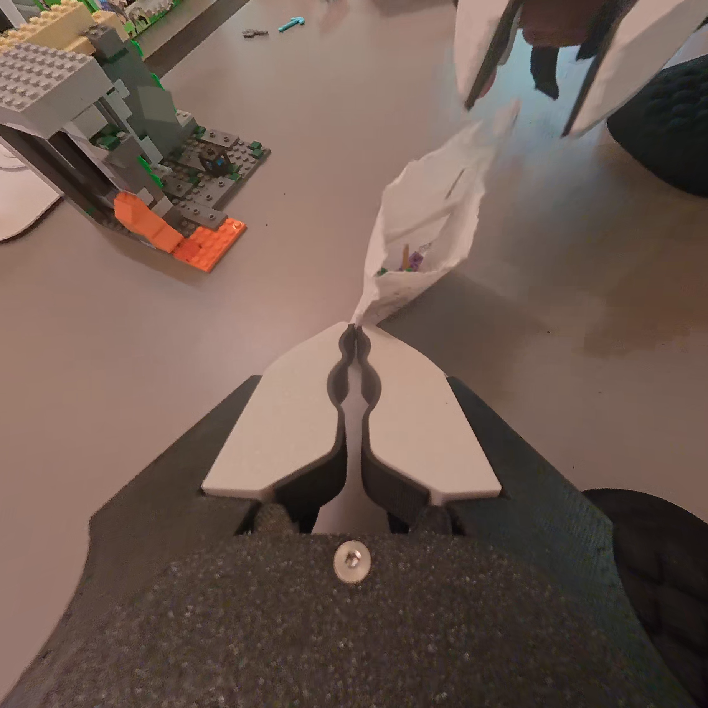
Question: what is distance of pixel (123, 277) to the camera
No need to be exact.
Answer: The depth is 9 in.

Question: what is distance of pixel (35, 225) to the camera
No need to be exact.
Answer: The depth is 10 in.

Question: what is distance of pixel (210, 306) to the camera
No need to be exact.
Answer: The depth is 8 in.

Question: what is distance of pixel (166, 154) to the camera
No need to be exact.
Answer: The depth is 11 in.

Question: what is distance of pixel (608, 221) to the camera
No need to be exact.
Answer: The depth is 8 in.

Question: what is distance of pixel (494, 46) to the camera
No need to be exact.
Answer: The depth is 4 in.

